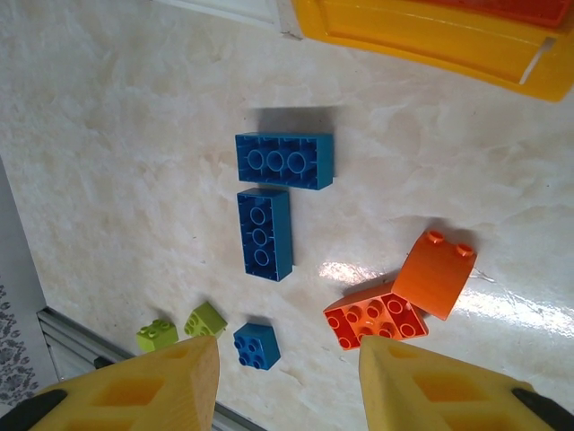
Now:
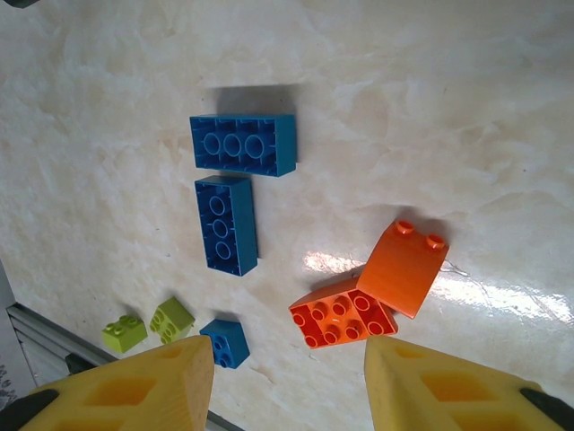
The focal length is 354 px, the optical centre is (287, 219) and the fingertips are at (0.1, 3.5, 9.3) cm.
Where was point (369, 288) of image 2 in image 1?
[403, 293]
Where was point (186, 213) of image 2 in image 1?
[224, 222]
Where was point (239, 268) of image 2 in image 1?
[276, 274]
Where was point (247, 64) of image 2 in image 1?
[289, 87]
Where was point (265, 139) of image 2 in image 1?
[307, 156]
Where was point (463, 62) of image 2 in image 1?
[491, 89]
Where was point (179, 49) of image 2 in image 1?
[224, 73]
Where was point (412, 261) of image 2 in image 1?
[442, 268]
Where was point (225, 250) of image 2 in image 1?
[264, 257]
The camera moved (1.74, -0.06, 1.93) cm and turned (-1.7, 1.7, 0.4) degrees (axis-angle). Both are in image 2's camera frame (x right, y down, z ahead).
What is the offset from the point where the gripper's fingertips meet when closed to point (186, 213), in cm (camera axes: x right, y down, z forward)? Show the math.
Match in image 1: (224, 222)
Lens distortion: small
With the camera's turn undone = (224, 222) rotated by (1.7, -1.7, -0.4) degrees = (213, 212)
Disparity in x = 213 - 186 = 27 px
Pixels from centre = 213 - 287 = -74 px
Depth = (focal length · move right - pixels from centre · move ahead) / disparity = (354 · 1.74 - (-74) · 1.93) / 27 = (615.96 - (-142.82)) / 27 = 758.78 / 27 = 28.1 cm
Right of the camera = (x - centre x) · depth / focal length = (186 - 287) · 28.1 / 354 = -8.0 cm
Down from the camera = (y - centre y) · depth / focal length = (213 - 219) · 28.1 / 354 = -0.5 cm
From the fingertips = (right, down, depth) - fingertips = (-8.0, -0.5, 28.1) - (0.1, 3.5, 9.3) = (-8.1, -4.0, 18.8) cm
Between the fingers? no
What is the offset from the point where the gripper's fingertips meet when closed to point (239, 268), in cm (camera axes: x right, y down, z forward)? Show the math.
Match in image 1: (276, 274)
Lens distortion: small
With the camera's turn undone = (276, 274) rotated by (1.7, -1.7, -0.4) degrees = (266, 263)
Disparity in x = 266 - 239 = 27 px
Pixels from centre = 266 - 287 = -21 px
Depth = (focal length · move right - pixels from centre · move ahead) / disparity = (354 · 1.74 - (-21) · 1.93) / 27 = (615.96 - (-40.53)) / 27 = 656.49 / 27 = 24.3 cm
Right of the camera = (x - centre x) · depth / focal length = (239 - 287) · 24.3 / 354 = -3.3 cm
Down from the camera = (y - centre y) · depth / focal length = (268 - 219) · 24.3 / 354 = 3.4 cm
From the fingertips = (right, down, depth) - fingertips = (-3.3, 3.4, 24.3) - (0.1, 3.5, 9.3) = (-3.4, -0.1, 15.0) cm
Between the fingers? no
